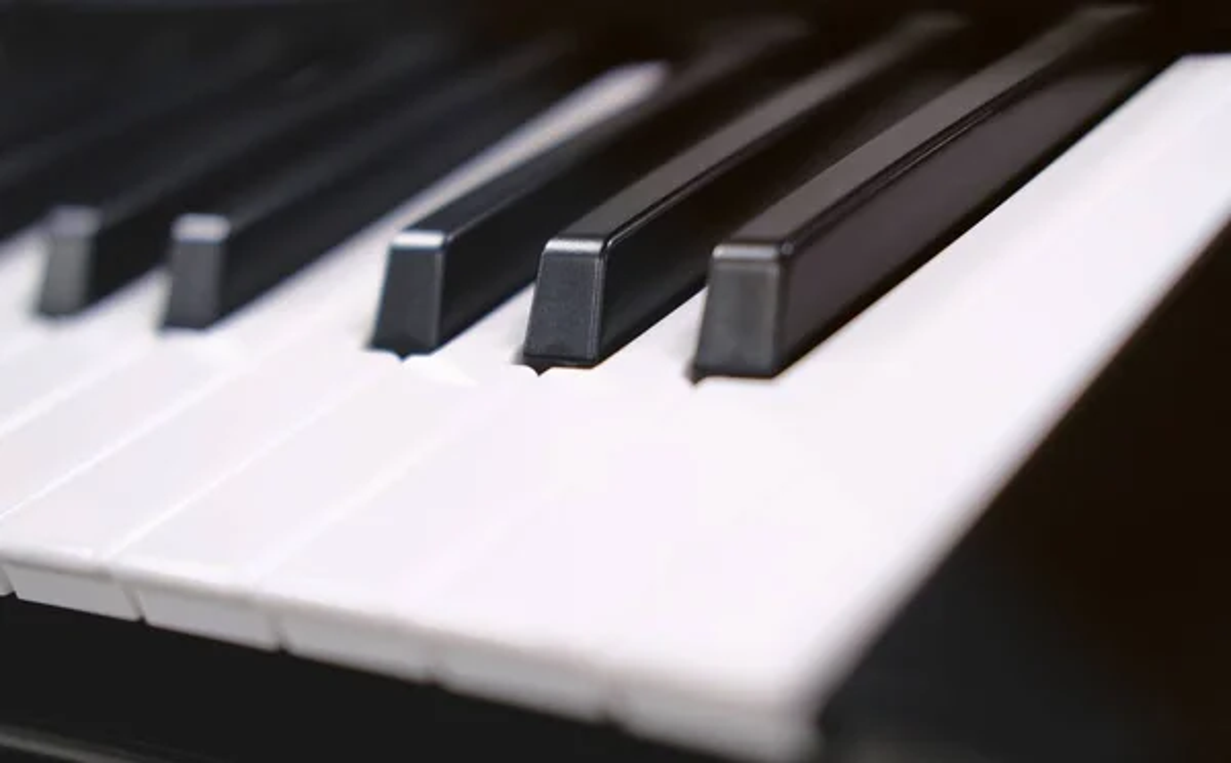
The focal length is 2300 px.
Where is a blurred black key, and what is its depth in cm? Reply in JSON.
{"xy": [704, 191], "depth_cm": 34.0}
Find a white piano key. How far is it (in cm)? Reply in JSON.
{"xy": [353, 427], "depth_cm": 31.3}
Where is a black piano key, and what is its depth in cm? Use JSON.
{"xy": [557, 193], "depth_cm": 36.7}
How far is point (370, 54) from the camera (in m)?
0.48
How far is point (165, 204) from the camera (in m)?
0.43
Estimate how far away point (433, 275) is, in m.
0.35
